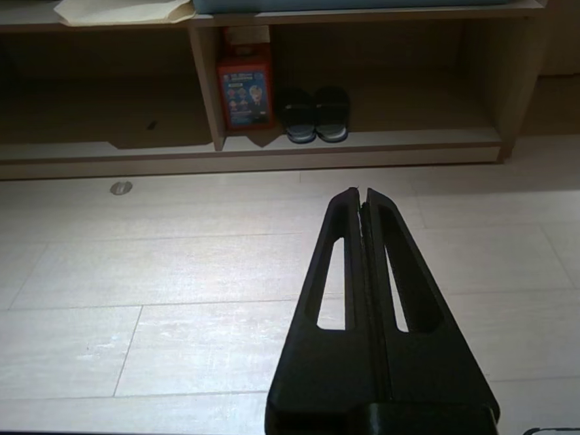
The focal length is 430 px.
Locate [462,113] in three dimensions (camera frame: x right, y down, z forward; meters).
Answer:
(0.523, -0.316, 1.254)

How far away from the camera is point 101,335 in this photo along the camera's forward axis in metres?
0.879

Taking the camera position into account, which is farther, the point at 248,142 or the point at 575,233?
the point at 248,142

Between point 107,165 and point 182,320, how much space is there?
572 millimetres

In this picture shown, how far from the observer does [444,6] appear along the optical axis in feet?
3.049

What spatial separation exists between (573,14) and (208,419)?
165.6 centimetres

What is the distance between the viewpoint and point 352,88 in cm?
139.7

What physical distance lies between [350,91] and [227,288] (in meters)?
0.794

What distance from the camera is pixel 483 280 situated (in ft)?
2.973

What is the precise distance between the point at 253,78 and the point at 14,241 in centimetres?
72.9

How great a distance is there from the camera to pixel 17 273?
3.342 ft

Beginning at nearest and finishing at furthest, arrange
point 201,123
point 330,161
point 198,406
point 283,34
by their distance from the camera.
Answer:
point 198,406 < point 330,161 < point 201,123 < point 283,34

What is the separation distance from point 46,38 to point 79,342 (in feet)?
3.673

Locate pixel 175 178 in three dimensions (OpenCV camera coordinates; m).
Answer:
(-0.321, -0.110, 1.234)

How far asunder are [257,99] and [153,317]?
64.2cm

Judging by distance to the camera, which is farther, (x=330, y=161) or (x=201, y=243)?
(x=330, y=161)

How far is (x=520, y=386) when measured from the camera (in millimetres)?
732

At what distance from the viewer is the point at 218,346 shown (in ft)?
2.751

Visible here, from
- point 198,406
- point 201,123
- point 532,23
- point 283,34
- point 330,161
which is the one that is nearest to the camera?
point 198,406

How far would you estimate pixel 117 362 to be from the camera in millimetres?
832

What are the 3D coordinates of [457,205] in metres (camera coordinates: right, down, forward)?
(0.437, -0.031, 1.080)

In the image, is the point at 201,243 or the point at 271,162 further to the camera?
the point at 271,162

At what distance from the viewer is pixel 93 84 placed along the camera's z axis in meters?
1.518
